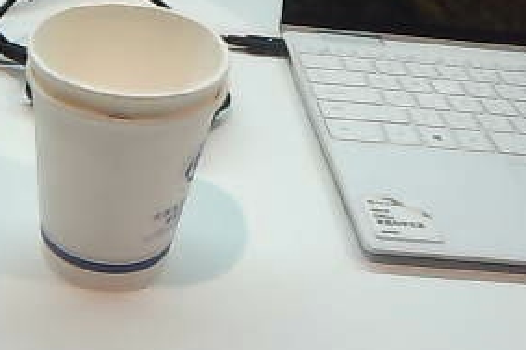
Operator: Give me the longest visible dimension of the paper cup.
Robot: About 11.0 cm
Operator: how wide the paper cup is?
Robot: About 6.1 cm
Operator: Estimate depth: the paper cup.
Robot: About 28.4 cm
